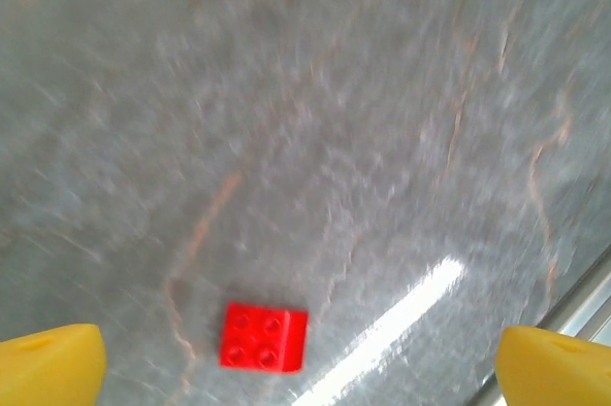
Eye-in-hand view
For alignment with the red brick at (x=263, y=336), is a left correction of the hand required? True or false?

True

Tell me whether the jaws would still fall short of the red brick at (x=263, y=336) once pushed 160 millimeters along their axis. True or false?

False

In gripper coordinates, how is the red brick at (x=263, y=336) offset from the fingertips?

18 millimeters left, 86 millimeters down and 88 millimeters forward

